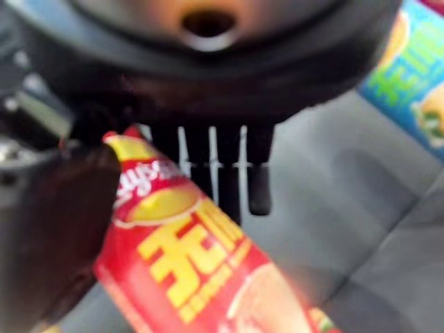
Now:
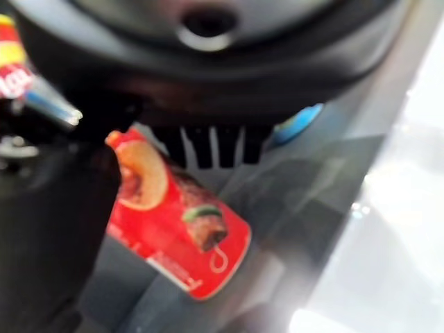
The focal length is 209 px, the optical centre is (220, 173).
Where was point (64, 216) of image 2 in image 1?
on the gripper
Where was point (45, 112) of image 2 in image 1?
moved
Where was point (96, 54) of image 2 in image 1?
on the gripper
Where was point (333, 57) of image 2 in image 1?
moved
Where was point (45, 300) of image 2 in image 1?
on the gripper
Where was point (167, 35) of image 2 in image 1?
on the gripper
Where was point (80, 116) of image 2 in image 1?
moved
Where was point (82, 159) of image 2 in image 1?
on the gripper
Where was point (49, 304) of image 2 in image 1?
on the gripper
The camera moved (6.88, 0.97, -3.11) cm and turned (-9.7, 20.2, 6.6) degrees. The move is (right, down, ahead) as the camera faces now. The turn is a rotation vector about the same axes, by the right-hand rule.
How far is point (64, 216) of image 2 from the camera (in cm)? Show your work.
Match in image 1: it moves with the camera, so can't triangulate
Depth by eye ≈ 6.0 cm
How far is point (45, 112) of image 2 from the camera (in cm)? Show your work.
Match in image 1: it moved, so can't triangulate
Depth by eye ≈ 6.2 cm
